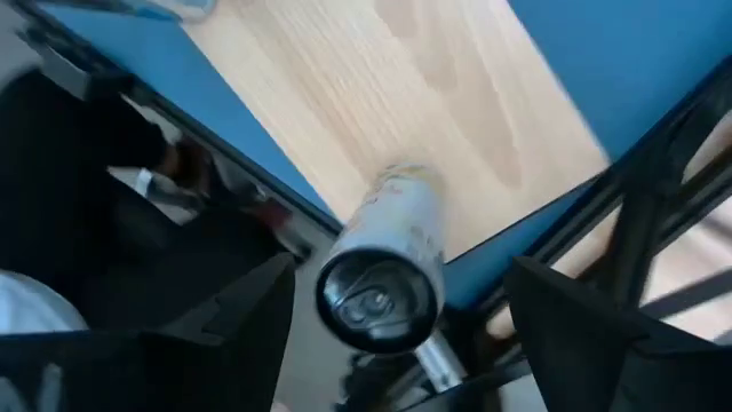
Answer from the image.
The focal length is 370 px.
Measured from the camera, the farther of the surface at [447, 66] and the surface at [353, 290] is the surface at [447, 66].
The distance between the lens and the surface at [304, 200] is 35.1cm.
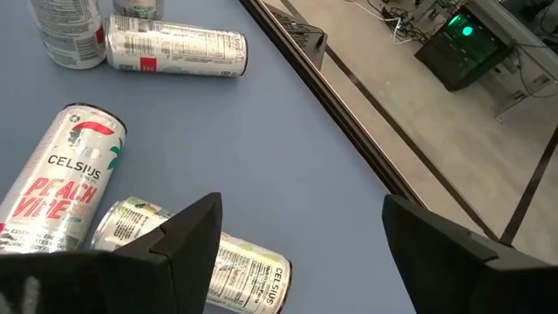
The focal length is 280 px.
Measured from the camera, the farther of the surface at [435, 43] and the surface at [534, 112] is the surface at [534, 112].
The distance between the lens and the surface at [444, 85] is 249.1cm.
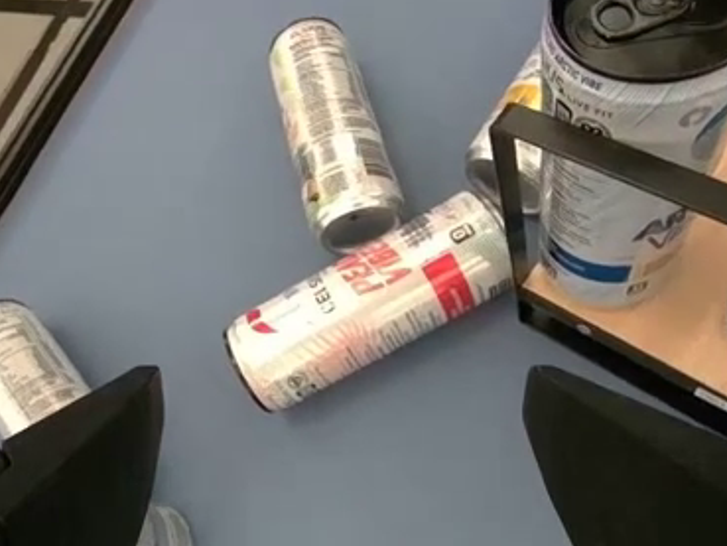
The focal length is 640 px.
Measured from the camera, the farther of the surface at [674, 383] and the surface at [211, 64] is the surface at [211, 64].
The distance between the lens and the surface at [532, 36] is 43.4cm.
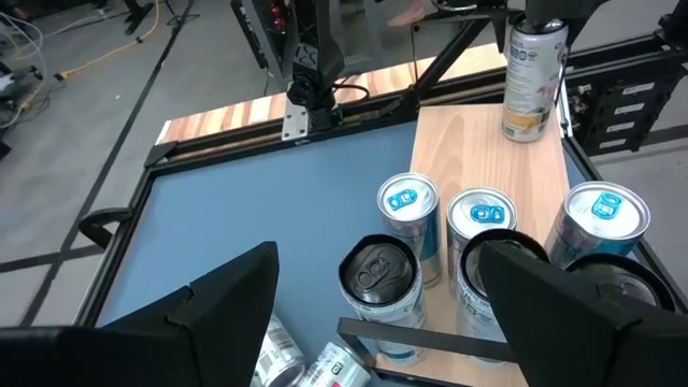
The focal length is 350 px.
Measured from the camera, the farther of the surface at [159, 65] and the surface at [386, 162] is the surface at [159, 65].
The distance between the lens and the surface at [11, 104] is 312.5cm.
